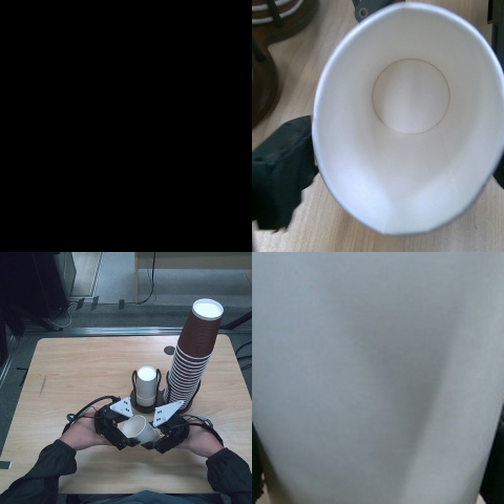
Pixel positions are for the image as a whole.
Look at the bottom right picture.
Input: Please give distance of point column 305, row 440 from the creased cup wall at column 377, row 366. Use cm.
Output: Around 2.0 centimetres.
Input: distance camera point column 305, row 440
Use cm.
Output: Around 6.5 centimetres.
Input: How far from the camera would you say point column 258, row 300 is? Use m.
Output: Around 0.057 metres.
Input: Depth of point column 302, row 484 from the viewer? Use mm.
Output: Around 72 millimetres.
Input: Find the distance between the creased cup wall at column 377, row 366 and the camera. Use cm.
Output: Around 5.7 centimetres.
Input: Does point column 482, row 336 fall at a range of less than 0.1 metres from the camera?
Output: Yes.
